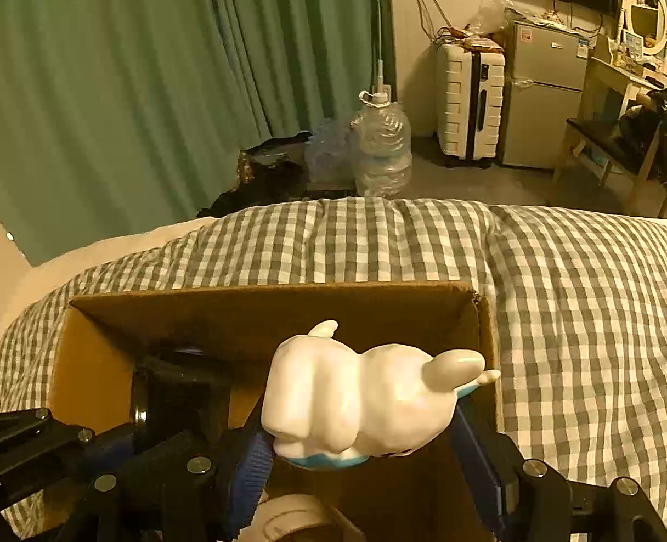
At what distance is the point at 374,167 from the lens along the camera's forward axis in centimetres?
141.9

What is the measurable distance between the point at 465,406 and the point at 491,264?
0.627ft

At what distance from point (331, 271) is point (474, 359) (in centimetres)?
18.8

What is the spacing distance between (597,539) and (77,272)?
2.335 ft

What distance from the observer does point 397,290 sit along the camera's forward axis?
129 mm

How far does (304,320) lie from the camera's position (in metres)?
0.153

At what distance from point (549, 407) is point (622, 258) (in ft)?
0.560

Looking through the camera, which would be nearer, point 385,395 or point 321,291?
point 385,395

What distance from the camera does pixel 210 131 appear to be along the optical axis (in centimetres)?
148.5

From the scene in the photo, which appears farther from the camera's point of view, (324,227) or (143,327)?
(324,227)

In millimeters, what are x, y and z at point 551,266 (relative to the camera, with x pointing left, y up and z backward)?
(-176, 9, -236)

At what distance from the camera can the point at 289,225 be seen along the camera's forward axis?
320mm

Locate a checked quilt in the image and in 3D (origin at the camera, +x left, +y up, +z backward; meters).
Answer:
(615, 328), at (-0.220, -0.038, -0.195)

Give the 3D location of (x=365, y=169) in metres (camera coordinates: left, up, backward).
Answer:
(-0.132, 0.449, -1.448)

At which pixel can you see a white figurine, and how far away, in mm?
[362,400], 89 mm

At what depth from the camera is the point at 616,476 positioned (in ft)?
0.443

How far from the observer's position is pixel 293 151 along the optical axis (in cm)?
185.3

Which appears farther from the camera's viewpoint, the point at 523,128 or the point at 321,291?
the point at 523,128

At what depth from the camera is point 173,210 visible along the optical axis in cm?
129.5
